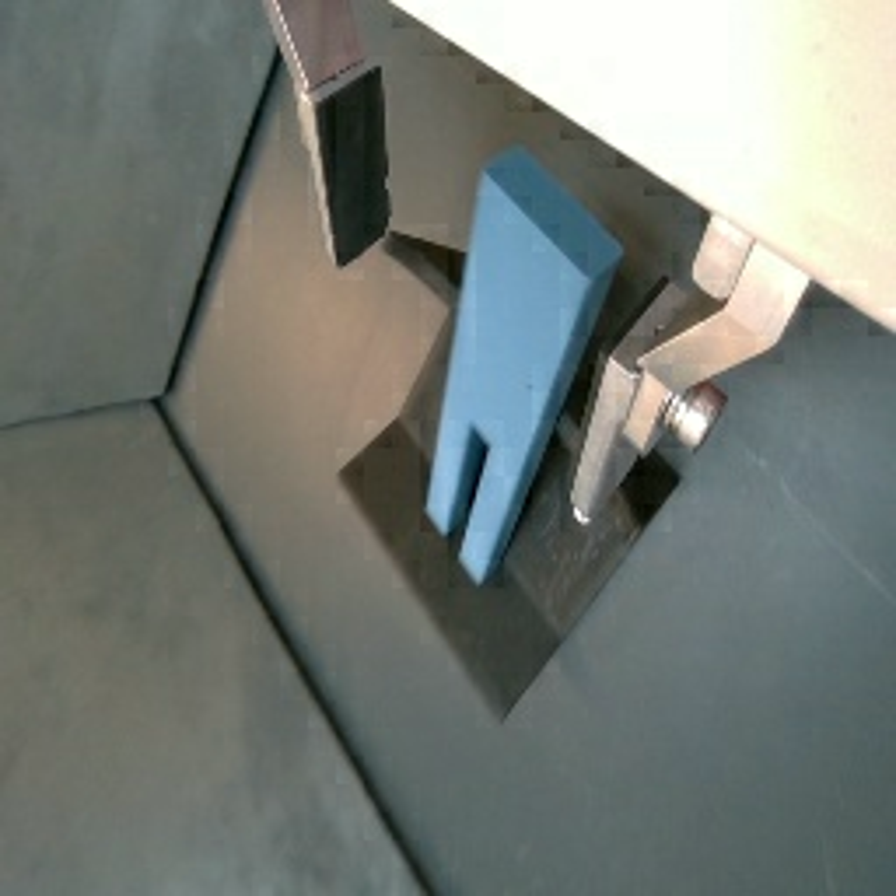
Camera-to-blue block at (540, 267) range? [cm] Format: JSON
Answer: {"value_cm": 14.5}
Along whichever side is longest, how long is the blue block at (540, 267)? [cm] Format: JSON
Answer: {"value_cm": 13.5}
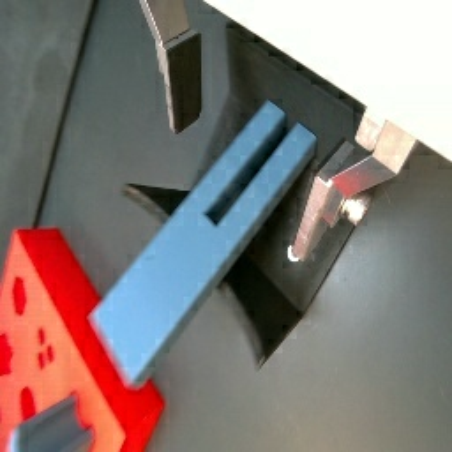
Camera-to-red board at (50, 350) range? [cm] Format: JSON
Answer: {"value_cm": 29.1}
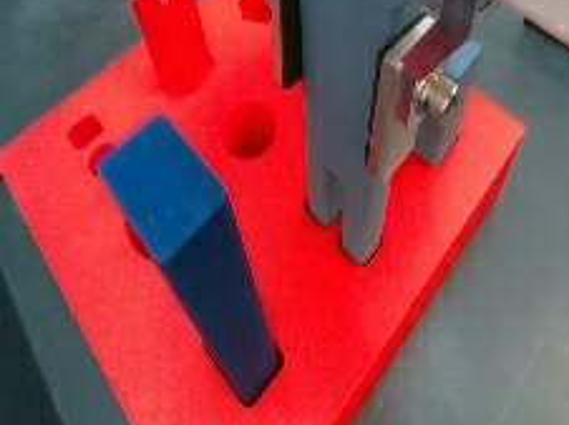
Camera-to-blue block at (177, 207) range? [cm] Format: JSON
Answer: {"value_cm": 9.4}
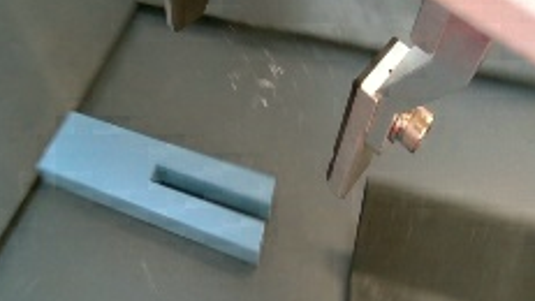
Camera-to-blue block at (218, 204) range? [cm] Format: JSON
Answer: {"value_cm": 23.2}
